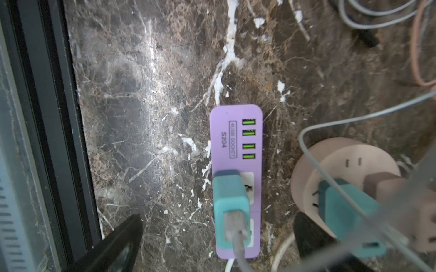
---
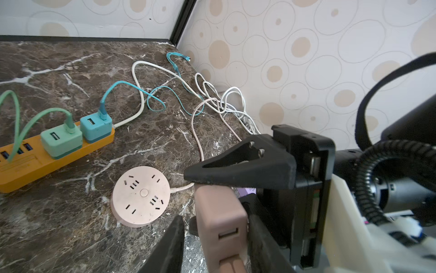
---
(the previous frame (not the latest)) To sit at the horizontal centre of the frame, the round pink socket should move left.
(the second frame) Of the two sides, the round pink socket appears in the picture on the left.
